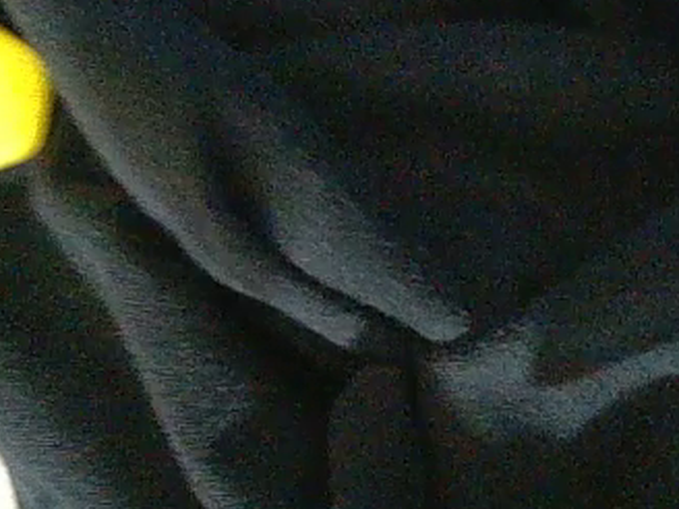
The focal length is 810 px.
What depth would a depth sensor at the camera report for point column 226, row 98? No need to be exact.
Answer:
about 4 inches
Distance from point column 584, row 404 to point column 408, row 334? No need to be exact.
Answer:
about 1 inch
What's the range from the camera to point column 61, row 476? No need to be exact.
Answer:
about 5 inches
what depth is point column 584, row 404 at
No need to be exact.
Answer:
about 4 inches
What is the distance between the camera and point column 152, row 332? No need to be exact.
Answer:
about 4 inches
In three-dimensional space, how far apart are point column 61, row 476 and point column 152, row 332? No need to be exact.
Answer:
about 1 inch
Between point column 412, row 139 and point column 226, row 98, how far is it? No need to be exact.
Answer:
about 1 inch
